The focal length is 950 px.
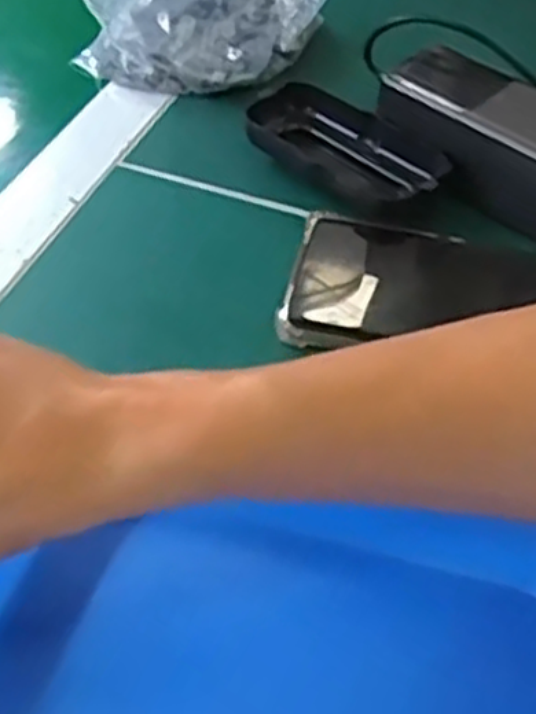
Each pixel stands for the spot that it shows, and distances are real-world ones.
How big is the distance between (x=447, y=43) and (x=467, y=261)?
130 millimetres

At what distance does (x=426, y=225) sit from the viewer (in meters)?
0.452

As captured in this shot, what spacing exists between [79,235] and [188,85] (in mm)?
134

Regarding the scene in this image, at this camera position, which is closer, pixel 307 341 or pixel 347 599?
pixel 347 599

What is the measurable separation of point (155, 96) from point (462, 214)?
19.9cm

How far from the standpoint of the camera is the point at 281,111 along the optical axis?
513mm

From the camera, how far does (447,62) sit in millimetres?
496

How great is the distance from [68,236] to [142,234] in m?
0.035

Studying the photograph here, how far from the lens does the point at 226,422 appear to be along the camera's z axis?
0.879 feet

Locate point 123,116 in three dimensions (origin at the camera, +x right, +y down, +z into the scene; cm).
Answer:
(-8.3, -13.7, 53.7)

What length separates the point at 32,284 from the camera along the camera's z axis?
439mm

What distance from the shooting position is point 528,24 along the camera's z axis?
1.985 feet

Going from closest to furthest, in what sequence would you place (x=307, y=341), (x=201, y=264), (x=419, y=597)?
(x=419, y=597)
(x=307, y=341)
(x=201, y=264)

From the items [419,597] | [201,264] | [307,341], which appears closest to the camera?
[419,597]

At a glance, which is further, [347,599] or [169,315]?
[169,315]

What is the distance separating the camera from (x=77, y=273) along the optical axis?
1.460 ft

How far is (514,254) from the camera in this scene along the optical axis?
44.9 centimetres

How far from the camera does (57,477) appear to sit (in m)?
0.261

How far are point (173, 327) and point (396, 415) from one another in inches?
6.99

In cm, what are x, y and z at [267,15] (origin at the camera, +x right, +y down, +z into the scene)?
(-0.1, -20.4, 55.0)

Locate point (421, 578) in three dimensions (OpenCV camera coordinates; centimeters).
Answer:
(5.4, 7.7, 34.5)
